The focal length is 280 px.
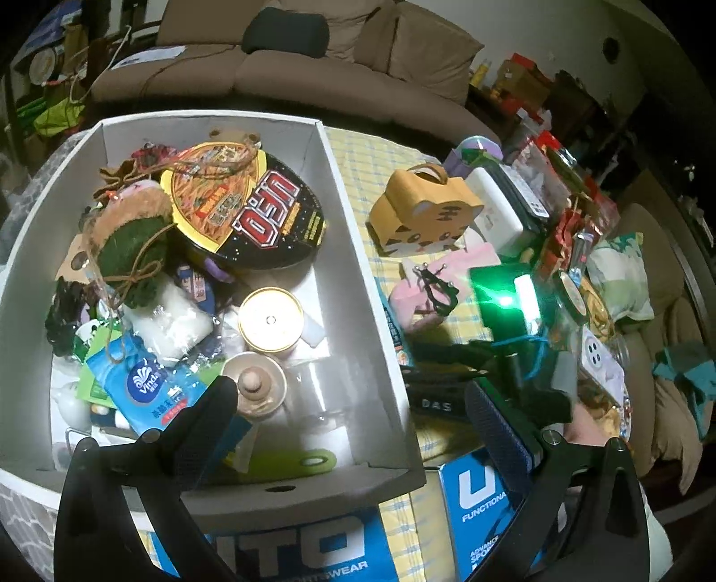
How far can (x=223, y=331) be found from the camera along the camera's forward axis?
7.24 inches

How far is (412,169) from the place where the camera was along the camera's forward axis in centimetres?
31.4

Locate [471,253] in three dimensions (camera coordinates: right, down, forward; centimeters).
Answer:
(18.1, -6.6, 38.7)

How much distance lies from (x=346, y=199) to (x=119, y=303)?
0.201m

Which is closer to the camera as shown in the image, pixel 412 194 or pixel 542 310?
pixel 542 310

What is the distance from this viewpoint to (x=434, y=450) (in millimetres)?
247

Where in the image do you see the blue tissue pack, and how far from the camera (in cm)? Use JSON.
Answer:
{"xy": [148, 385], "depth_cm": 14.6}

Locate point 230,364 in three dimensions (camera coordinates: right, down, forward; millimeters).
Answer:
(-89, 49, 184)

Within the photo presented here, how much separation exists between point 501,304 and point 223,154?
0.281 meters

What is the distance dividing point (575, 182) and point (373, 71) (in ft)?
3.963

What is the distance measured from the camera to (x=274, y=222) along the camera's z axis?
0.234 metres

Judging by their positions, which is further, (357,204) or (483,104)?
(483,104)

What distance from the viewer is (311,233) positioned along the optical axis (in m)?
0.254

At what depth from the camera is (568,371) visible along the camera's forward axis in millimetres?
143

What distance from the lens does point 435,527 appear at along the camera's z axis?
0.572ft

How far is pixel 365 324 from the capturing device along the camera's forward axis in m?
0.200

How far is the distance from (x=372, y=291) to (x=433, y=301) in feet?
0.465

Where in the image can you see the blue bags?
[313, 551]

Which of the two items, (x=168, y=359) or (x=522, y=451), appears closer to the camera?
(x=522, y=451)

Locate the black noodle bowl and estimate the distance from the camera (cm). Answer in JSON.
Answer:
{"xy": [251, 211], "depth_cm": 22.3}
